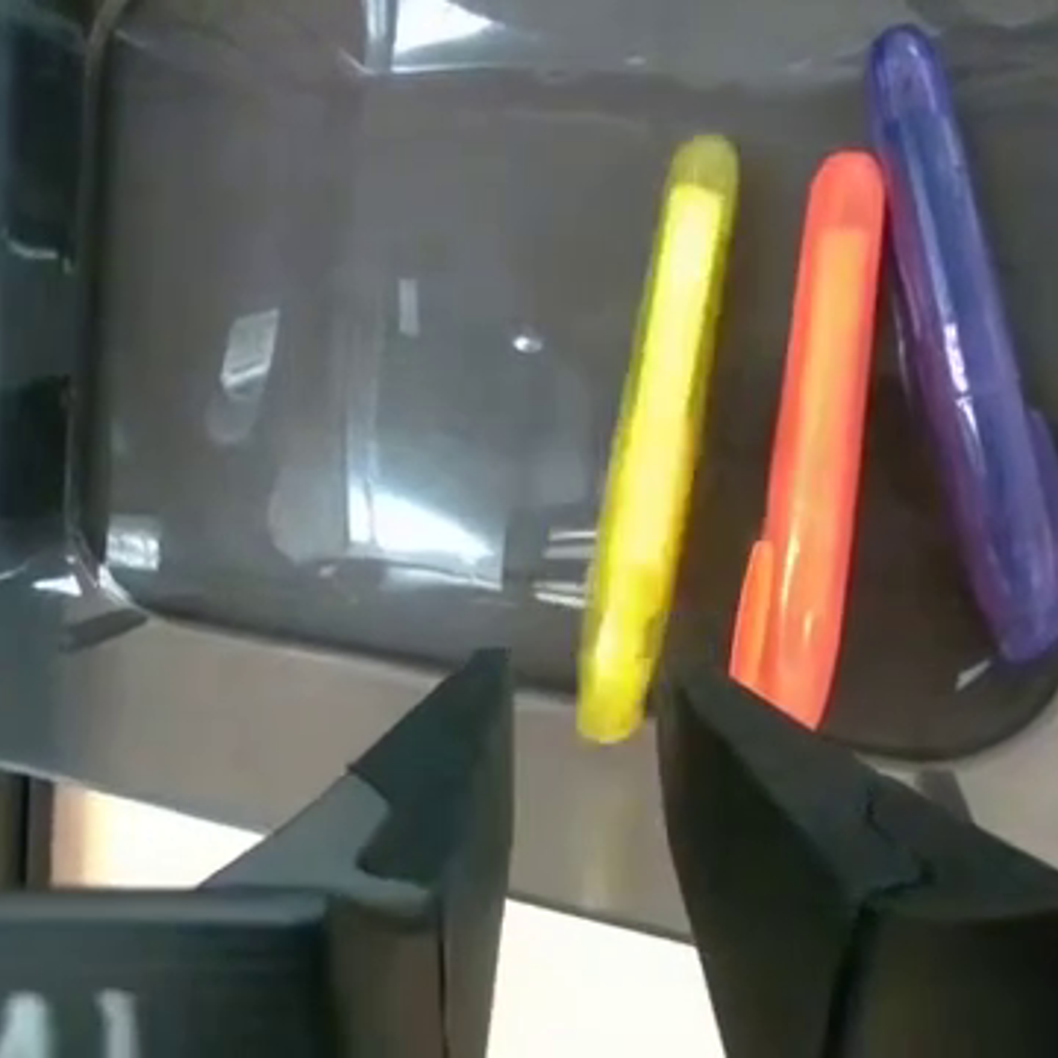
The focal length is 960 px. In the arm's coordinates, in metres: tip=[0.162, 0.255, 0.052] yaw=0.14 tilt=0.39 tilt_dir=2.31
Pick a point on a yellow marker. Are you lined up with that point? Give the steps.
Yellow marker: at (665, 392)
Where the gripper would land: (632, 657)
Error right in the image ≈ 0.005 m
Error up in the image ≈ 0.039 m
Image right, in the arm's axes = (cos(yaw), sin(yaw)) = (cos(0.14), sin(0.14)) = (0.990, 0.140)
Image up, in the arm's axes = (-sin(yaw), cos(yaw)) = (-0.140, 0.990)
Move = error right × image right + error up × image up = 0.005 × (0.990, 0.140) + 0.039 × (-0.140, 0.990) = (-0.001, 0.039) m
New position = tip + move = (0.162, 0.255) + (-0.001, 0.039) = (0.161, 0.294) m
Length of the move = √((-0.001)² + 0.039²) = 0.039 m
Lined up (within 0.02 m)? 0.039 ≥ 0.02, so no
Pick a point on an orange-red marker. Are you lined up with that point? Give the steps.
Orange-red marker: at (789, 618)
Where the gripper would land: (632, 657)
Error right in the image ≈ 0.023 m
Error up in the image ≈ 0.006 m
Image right, in the arm's axes = (cos(yaw), sin(yaw)) = (cos(0.14), sin(0.14)) = (0.990, 0.140)
Image up, in the arm's axes = (-sin(yaw), cos(yaw)) = (-0.140, 0.990)
Move = error right × image right + error up × image up = 0.023 × (0.990, 0.140) + 0.006 × (-0.140, 0.990) = (0.022, 0.009) m
New position = tip + move = (0.162, 0.255) + (0.022, 0.009) = (0.184, 0.264) m
Length of the move = √(0.022² + 0.009²) = 0.024 m
Lined up (within 0.02 m)? 0.024 ≥ 0.02, so no
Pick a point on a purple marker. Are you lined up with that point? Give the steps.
Purple marker: at (997, 468)
Where the gripper would land: (632, 657)
Error right in the image ≈ 0.052 m
Error up in the image ≈ 0.028 m
Image right, in the arm's axes = (cos(yaw), sin(yaw)) = (cos(0.14), sin(0.14)) = (0.990, 0.140)
Image up, in the arm's axes = (-sin(yaw), cos(yaw)) = (-0.140, 0.990)
Move = error right × image right + error up × image up = 0.052 × (0.990, 0.140) + 0.028 × (-0.140, 0.990) = (0.048, 0.035) m
New position = tip + move = (0.162, 0.255) + (0.048, 0.035) = (0.210, 0.290) m
Length of the move = √(0.048² + 0.035²) = 0.059 m
Lined up (within 0.02 m)? 0.059 ≥ 0.02, so no
